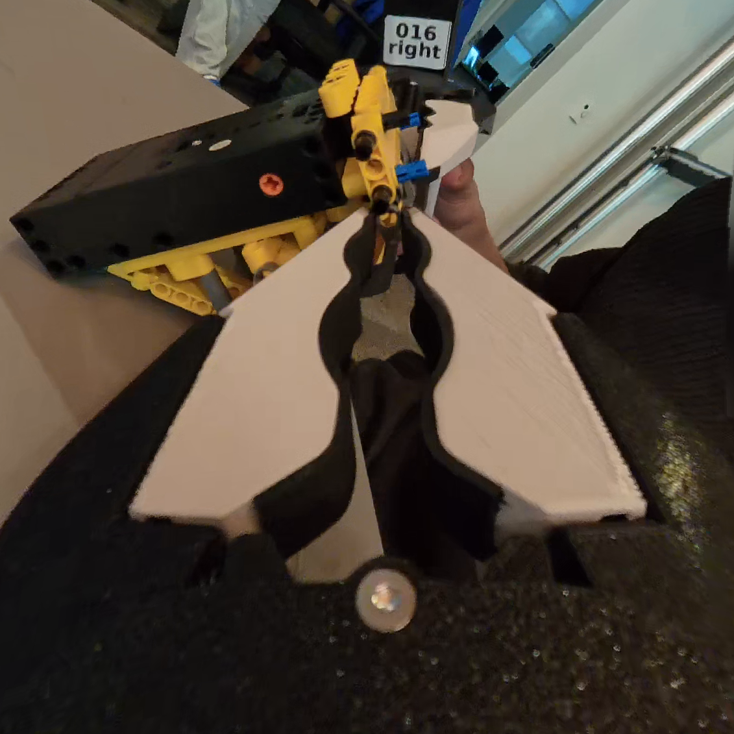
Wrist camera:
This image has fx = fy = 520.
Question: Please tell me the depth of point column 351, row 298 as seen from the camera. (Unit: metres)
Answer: 0.106 metres

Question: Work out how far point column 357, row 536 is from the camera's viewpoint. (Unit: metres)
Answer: 0.212 metres

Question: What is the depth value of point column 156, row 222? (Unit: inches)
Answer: 6.3 inches

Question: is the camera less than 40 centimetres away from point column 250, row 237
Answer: yes

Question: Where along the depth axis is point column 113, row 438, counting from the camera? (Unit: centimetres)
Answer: 7.8 centimetres

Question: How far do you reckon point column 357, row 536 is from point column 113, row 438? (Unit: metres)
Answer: 0.148 metres

